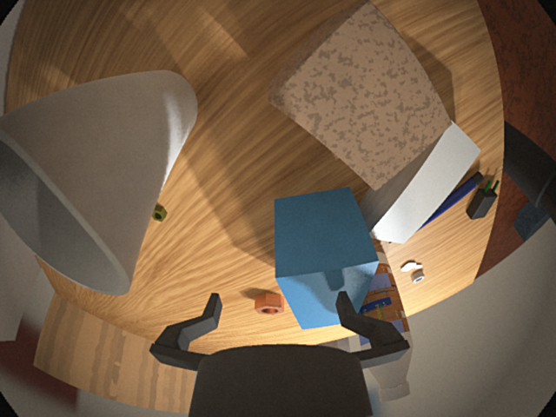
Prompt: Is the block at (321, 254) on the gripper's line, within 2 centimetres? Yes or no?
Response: No

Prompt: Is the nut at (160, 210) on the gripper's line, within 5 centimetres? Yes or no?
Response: No

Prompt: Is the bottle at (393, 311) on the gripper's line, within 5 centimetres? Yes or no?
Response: No

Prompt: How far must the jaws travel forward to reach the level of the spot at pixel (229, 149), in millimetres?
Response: 45

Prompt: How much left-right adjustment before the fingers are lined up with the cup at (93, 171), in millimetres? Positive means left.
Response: +38

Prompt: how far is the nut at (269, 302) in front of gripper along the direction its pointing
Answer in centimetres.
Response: 9.7

